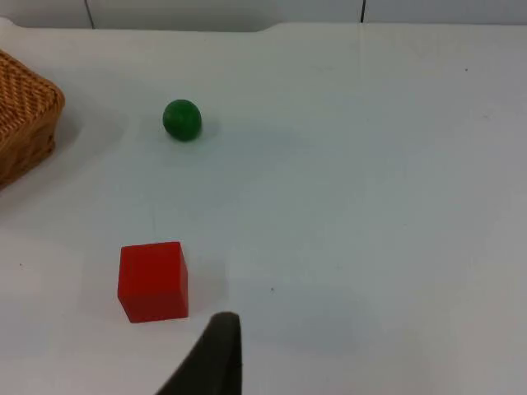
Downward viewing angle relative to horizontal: 49 degrees
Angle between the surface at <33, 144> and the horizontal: 70 degrees
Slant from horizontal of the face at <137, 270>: 3 degrees
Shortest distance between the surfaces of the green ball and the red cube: 0.175 m
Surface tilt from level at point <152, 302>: 87 degrees
